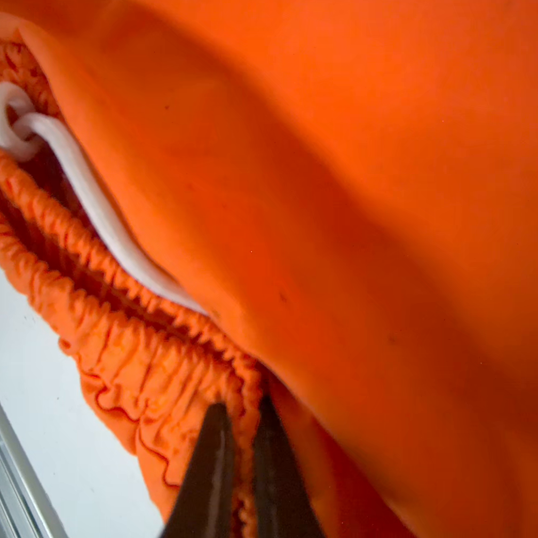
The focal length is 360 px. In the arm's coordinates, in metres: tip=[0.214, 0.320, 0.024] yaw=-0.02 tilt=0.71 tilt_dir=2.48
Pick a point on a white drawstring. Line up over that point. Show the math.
White drawstring: pixel (12, 139)
Spot straight below the gripper: (233, 424)
Error right in the image ≈ -0.049 m
Error up in the image ≈ 0.069 m
Image right, in the arm's axes = (cos(yaw), sin(yaw)) = (cos(-0.02), sin(-0.02)) = (1.000, -0.020)
Image up, in the arm's axes = (-sin(yaw), cos(yaw)) = (0.020, 1.000)
Move = error right × image right + error up × image up = -0.049 × (1.000, -0.020) + 0.069 × (0.020, 1.000) = (-0.048, 0.070) m
Target = tip + move = (0.214, 0.320) + (-0.048, 0.070) = (0.166, 0.390) m
Length of the move = √((-0.048)² + 0.070²) = 0.085 m
Lined up before the move (within 0.02 m)? 0.085 ≥ 0.02, so no
